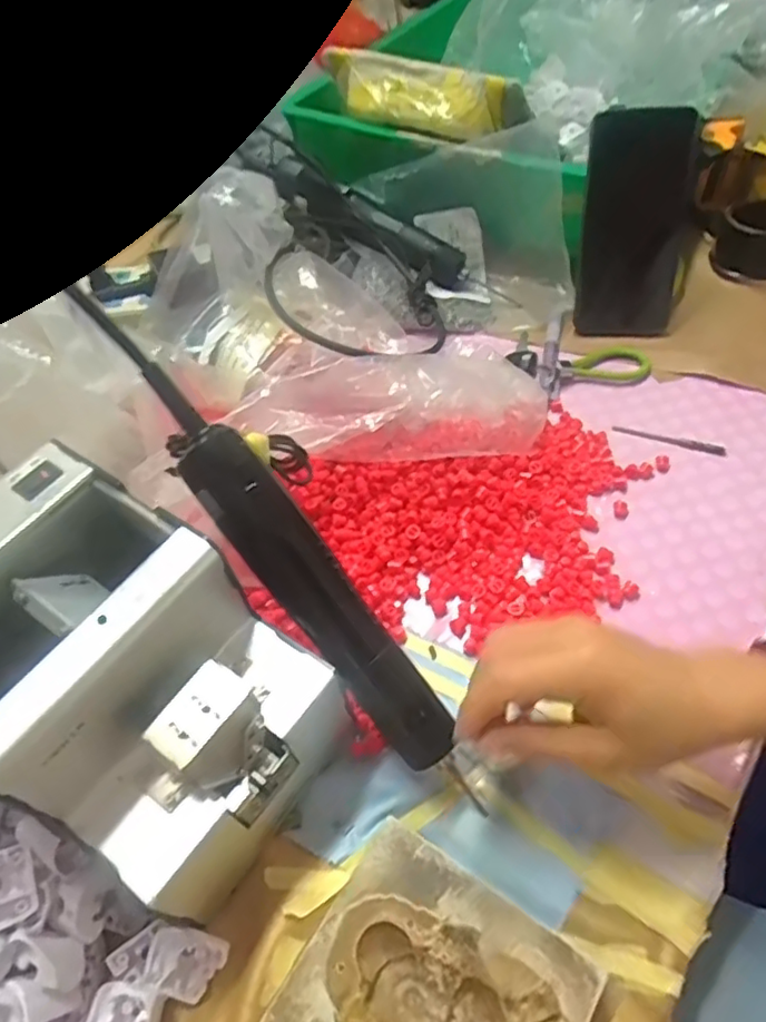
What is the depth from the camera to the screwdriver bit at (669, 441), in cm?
48.9
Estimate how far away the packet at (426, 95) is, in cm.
62.1
